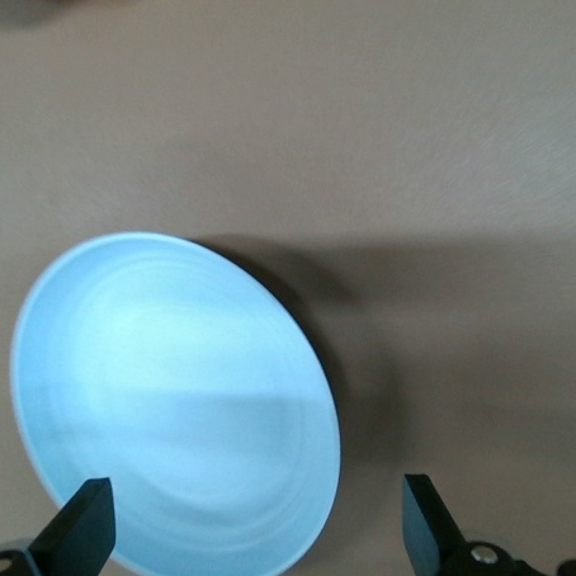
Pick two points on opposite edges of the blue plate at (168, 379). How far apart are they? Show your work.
Real size ≈ 19.7 cm
Edge pixels: (39, 279), (312, 540)
Size in pixels = √((312 - 39)² + (540 - 279)²) = 378 px
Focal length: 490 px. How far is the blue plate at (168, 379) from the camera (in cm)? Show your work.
Distance = focal length · real size / size in pixels = 490 · 19.7 / 378 = 25.5 cm
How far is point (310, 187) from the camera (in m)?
0.23
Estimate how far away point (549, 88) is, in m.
0.19
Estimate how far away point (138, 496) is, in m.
0.29
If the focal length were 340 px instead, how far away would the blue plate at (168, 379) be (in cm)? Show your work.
Distance = focal length · real size / size in pixels = 340 · 19.7 / 378 = 17.7 cm
